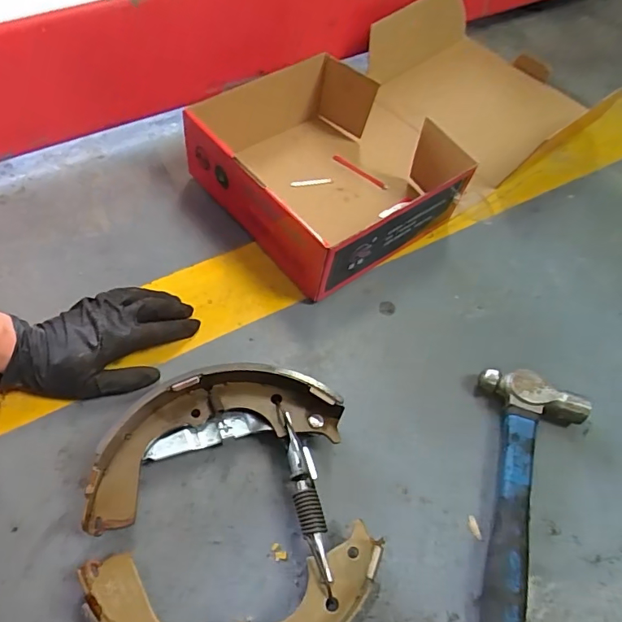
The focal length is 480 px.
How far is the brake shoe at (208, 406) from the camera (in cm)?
44.4
